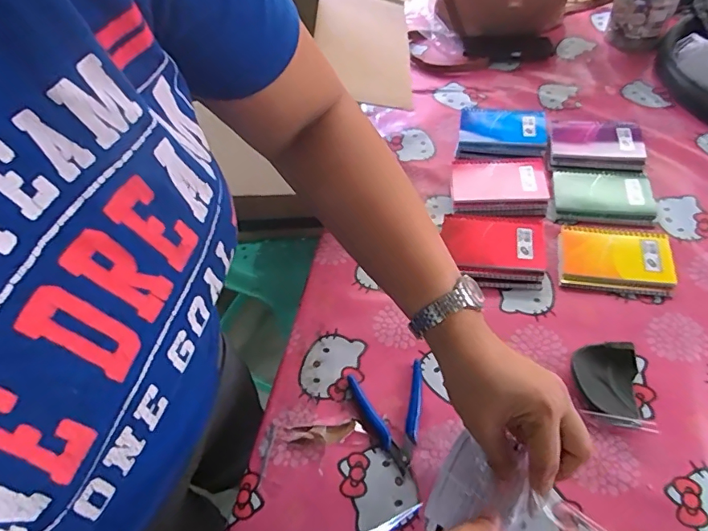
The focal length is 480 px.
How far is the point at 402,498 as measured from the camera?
473 mm

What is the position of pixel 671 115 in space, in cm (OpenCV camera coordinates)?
(50.8, -24.0, 73.4)

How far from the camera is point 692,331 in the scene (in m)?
0.525

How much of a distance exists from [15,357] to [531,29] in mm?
947

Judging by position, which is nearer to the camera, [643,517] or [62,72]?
[62,72]

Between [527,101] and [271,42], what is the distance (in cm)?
62.5

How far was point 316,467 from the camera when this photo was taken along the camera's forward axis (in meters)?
0.502

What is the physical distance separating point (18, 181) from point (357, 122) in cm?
23.7

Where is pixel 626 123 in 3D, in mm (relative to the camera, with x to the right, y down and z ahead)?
(426, -221, 721)

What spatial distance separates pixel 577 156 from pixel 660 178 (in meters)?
0.119

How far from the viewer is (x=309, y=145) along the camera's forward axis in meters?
0.374

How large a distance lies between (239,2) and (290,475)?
1.415ft

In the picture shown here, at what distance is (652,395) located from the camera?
19.36 inches

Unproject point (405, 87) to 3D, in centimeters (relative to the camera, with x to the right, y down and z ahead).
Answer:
(7.4, -25.2, 67.3)

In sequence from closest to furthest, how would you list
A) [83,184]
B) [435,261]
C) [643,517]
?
[83,184] → [435,261] → [643,517]

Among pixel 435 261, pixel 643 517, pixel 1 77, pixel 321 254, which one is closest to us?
pixel 1 77

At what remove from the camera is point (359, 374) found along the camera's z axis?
1.830 feet

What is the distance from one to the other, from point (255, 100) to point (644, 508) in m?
0.498

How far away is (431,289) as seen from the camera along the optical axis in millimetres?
355

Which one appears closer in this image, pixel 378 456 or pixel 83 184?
pixel 83 184

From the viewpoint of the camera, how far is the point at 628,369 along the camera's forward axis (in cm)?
50.0

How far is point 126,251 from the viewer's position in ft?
0.748

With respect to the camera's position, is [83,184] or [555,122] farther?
[555,122]
